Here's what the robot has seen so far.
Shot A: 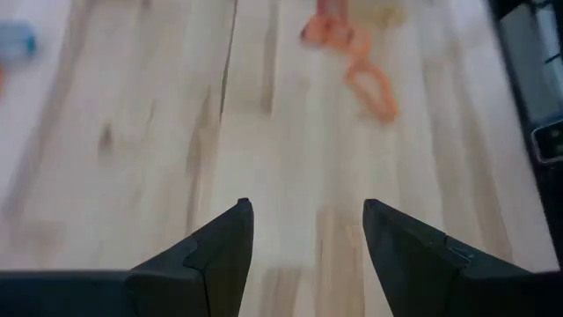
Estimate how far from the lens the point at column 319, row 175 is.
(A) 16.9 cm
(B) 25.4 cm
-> B
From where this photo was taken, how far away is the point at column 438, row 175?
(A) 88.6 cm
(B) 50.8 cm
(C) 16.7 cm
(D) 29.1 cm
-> D
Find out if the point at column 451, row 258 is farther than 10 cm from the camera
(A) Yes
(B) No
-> B
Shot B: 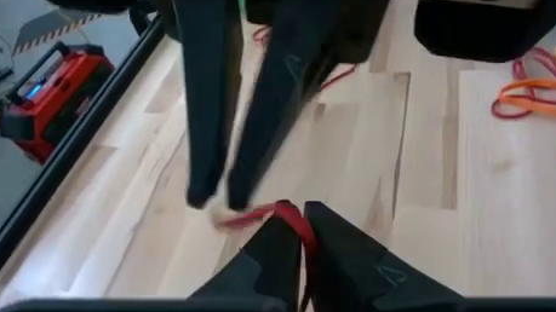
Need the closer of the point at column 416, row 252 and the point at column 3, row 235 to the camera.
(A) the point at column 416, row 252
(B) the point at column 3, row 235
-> A
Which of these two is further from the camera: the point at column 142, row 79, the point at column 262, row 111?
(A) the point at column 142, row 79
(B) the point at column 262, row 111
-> A
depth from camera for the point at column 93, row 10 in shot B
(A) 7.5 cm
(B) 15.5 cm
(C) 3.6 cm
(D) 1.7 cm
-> B
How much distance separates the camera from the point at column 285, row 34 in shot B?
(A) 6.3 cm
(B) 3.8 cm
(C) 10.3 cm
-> C
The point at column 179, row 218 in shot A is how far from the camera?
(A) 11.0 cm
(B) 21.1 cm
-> B
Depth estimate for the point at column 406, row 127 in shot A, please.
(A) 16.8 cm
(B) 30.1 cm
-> B
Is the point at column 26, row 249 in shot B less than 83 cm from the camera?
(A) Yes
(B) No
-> A
